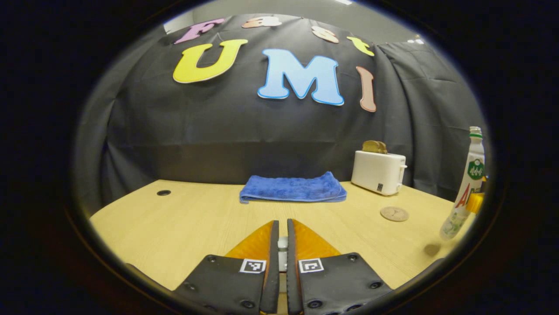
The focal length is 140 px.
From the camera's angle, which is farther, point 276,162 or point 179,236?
point 276,162

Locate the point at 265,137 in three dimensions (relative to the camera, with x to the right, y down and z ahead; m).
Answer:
(-0.054, -0.102, 0.525)

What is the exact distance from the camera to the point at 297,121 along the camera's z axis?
1.742 ft

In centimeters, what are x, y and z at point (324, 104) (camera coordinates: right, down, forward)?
(19.2, -27.7, 53.5)

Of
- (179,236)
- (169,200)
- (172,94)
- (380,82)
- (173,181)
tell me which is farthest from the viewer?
(380,82)

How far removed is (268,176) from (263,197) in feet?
0.494

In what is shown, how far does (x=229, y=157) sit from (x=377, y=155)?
0.577 metres

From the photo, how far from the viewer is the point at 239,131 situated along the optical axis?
1.654 feet

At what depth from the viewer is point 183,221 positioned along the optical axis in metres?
0.248

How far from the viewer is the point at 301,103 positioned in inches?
20.46

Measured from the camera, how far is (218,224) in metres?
0.271

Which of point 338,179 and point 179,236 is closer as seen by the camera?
point 179,236

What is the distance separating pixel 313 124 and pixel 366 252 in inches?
20.67

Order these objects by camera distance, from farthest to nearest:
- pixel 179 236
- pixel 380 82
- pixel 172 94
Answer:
pixel 380 82
pixel 172 94
pixel 179 236

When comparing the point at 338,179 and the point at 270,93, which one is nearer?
the point at 270,93

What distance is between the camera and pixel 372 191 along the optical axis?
1.564 feet

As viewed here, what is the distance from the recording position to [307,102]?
1.717 feet

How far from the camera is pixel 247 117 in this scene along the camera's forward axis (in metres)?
0.499

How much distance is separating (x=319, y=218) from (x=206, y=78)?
0.711 metres

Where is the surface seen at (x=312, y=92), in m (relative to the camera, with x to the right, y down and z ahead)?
(0.139, -0.329, 0.518)

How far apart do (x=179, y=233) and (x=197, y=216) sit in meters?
0.089

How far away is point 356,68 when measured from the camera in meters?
0.538

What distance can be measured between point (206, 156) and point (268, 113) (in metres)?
0.313
